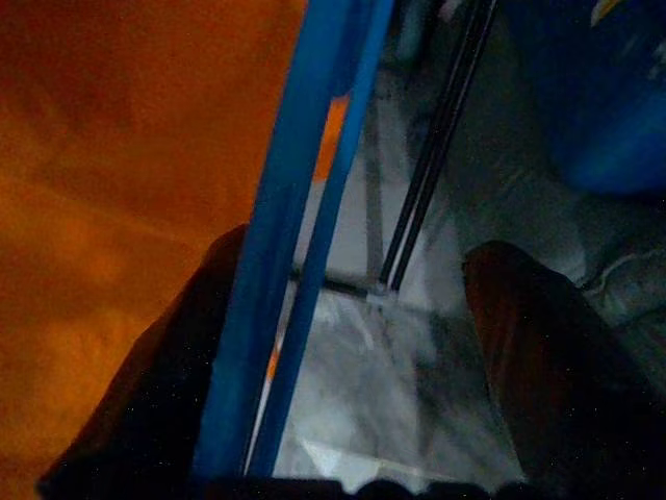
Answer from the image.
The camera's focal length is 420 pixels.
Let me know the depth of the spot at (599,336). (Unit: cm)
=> 6.6
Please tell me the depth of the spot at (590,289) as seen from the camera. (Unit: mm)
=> 446
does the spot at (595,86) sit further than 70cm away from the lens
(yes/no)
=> no
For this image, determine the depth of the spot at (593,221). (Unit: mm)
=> 441
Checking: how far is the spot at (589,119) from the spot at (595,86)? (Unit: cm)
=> 3.1
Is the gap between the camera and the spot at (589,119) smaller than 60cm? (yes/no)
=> yes
